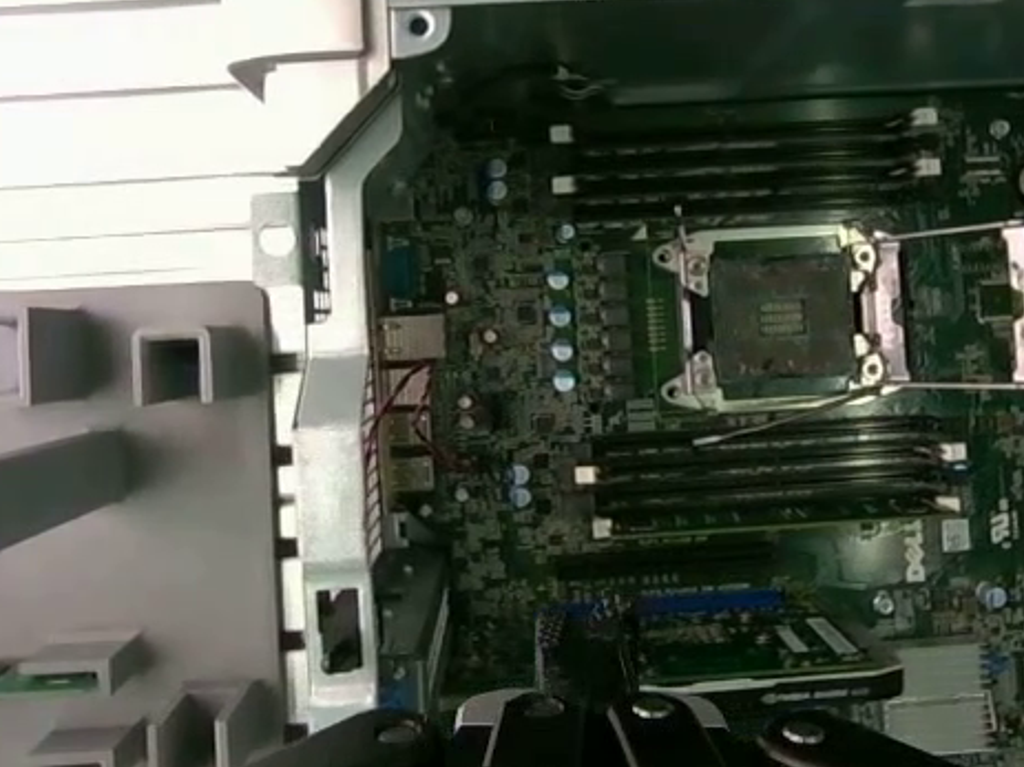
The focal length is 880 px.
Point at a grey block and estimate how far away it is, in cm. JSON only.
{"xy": [107, 655], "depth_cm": 34.8}
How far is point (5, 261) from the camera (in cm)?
37.7
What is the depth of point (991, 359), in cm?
36.5
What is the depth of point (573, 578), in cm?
35.6
